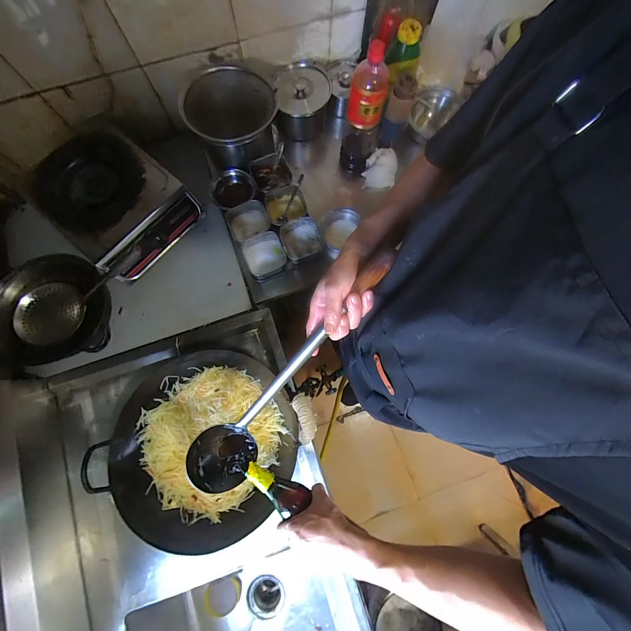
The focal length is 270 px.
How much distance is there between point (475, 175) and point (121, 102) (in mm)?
1010

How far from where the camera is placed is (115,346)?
0.733 metres

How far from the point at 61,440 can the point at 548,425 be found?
998 millimetres

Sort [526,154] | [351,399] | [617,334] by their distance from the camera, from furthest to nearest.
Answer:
[351,399] > [526,154] > [617,334]

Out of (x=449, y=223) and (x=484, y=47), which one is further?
(x=484, y=47)

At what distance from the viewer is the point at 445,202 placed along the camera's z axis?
0.970 feet

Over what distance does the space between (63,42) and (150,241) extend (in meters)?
0.487

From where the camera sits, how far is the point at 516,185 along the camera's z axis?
22.3 centimetres

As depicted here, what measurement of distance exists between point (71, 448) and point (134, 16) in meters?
1.098

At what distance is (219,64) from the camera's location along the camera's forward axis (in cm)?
74.0

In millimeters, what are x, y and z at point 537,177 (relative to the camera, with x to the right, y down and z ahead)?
(170, -106, 208)

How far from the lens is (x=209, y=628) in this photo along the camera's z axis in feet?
2.873

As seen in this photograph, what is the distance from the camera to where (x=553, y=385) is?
0.212 m

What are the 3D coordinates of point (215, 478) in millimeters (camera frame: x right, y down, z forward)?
(-181, 295, 492)

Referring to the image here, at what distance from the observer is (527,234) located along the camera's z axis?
8.21 inches

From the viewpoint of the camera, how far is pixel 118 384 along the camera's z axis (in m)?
0.718

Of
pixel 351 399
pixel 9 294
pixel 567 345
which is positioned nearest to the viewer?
pixel 567 345

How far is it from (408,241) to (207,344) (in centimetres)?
58.8

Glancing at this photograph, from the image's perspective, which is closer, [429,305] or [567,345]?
[567,345]

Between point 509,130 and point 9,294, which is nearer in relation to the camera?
point 509,130

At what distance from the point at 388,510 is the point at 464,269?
169.0 centimetres

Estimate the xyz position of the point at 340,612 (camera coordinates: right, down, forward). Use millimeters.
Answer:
(80, 949, 867)

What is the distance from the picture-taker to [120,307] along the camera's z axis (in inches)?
29.13
